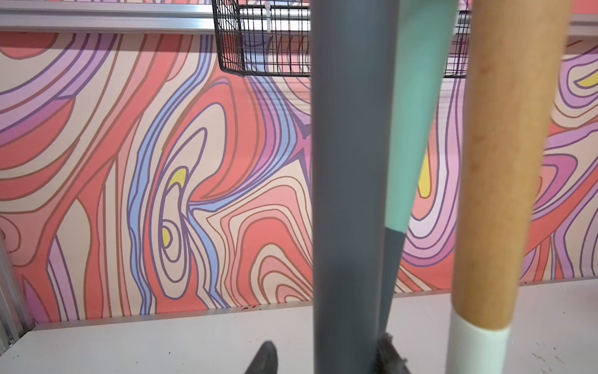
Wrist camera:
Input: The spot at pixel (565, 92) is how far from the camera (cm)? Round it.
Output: 50 centimetres
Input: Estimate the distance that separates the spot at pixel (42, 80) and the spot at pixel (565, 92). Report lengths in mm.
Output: 883 millimetres
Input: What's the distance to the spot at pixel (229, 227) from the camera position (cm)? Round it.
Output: 54 centimetres
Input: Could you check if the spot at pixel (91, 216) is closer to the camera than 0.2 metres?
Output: no
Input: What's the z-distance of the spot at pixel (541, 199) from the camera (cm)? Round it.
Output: 55 centimetres
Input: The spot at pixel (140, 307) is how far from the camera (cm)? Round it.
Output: 56 centimetres
